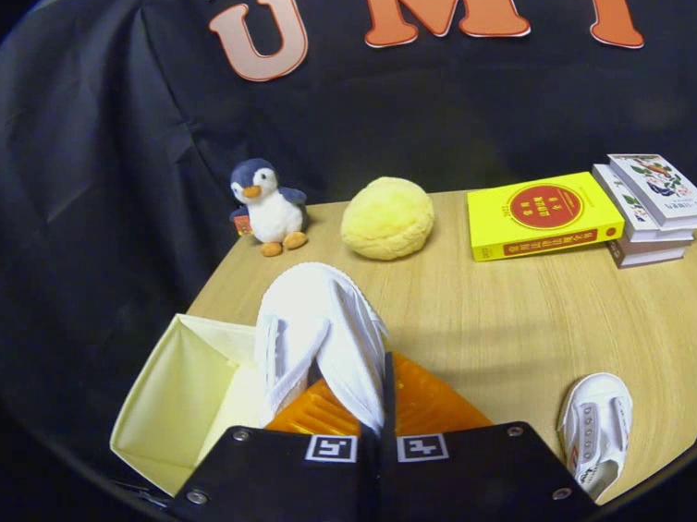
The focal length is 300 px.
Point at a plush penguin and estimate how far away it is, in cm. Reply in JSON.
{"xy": [275, 211], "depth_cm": 58.3}
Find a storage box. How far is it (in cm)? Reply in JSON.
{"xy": [196, 395], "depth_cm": 28.4}
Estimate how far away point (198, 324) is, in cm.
29.2
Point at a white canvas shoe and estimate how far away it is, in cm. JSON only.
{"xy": [599, 405], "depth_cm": 20.2}
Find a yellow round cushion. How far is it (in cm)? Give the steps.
Pixel: (389, 211)
Endpoints: (345, 208), (431, 229)
Apparent span = √((431 - 345)² + (229 - 208)²) = 89 px
True span ≈ 14.7 cm
Depth = focal length · true span / apparent span = 300 · 14.7 / 89 = 49.6 cm
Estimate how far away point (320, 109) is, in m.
0.697
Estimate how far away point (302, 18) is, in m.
0.531
